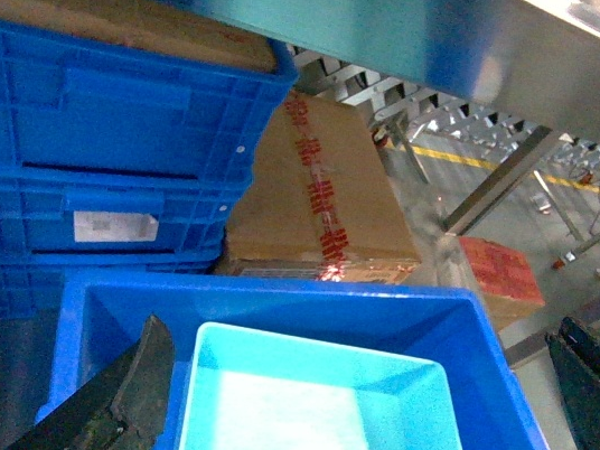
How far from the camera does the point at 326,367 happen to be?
558 mm

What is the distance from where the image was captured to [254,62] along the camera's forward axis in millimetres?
483

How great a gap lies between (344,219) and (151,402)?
76.0 cm

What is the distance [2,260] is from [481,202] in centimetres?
95.4

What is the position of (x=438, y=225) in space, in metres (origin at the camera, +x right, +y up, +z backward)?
(0.368, -0.002, -1.194)

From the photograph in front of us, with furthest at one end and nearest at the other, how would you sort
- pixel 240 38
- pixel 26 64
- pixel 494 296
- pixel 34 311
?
pixel 494 296 > pixel 34 311 > pixel 240 38 > pixel 26 64

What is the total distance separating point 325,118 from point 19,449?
973mm

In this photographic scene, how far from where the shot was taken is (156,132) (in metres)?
0.46

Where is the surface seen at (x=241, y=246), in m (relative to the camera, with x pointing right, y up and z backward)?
(-0.088, -0.033, -0.693)

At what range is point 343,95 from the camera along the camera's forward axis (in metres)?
1.04

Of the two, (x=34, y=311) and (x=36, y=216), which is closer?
(x=36, y=216)

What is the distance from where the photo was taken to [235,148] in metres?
0.51

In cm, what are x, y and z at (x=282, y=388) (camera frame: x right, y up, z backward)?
(-2.2, -21.2, -58.3)

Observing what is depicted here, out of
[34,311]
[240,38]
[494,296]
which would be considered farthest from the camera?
[494,296]

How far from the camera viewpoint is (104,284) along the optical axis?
0.41 meters

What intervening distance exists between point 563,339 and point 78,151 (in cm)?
46.3

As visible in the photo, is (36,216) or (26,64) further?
(36,216)

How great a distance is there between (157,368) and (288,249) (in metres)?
0.65

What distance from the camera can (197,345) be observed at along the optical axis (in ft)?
1.52

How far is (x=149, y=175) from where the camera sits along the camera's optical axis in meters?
0.54

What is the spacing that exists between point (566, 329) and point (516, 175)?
3.437 ft

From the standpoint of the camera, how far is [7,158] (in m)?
0.44

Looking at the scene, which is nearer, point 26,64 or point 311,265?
point 26,64
